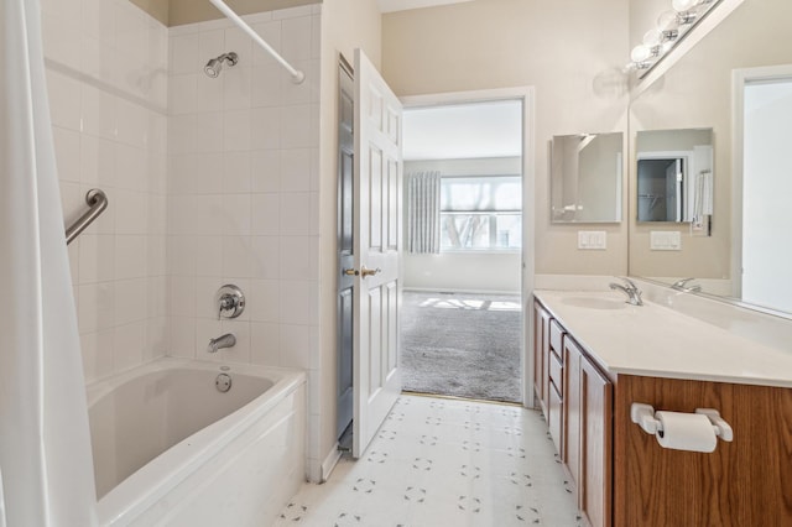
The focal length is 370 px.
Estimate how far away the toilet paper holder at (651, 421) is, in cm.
91.3
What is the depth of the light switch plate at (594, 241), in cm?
231.2
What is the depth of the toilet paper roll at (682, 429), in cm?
86.2
